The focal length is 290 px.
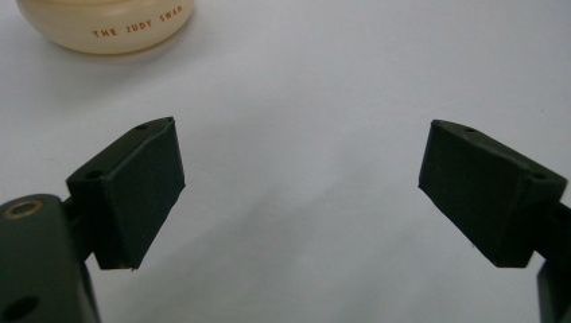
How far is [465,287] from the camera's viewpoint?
0.405 ft

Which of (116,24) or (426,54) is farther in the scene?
(426,54)

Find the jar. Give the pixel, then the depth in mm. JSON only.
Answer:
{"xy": [107, 23], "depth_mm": 159}

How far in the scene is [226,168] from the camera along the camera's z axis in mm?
146

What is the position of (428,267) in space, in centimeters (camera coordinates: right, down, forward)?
(6.3, 4.6, 12.7)

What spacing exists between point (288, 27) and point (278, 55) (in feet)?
0.11

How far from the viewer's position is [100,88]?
169mm

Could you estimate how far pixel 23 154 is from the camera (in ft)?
0.47

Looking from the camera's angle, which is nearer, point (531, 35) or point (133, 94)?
point (133, 94)

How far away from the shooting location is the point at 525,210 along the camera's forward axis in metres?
0.07

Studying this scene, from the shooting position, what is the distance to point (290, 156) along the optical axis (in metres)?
0.15

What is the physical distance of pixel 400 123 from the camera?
0.556ft

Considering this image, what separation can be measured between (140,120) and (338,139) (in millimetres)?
108

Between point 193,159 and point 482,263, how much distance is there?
14.4cm

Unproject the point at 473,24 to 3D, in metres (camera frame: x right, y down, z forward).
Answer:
(0.146, -0.107, 0.226)

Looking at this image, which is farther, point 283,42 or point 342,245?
point 283,42

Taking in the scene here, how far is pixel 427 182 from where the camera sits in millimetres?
97

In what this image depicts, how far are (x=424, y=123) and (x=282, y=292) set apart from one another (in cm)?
12.4
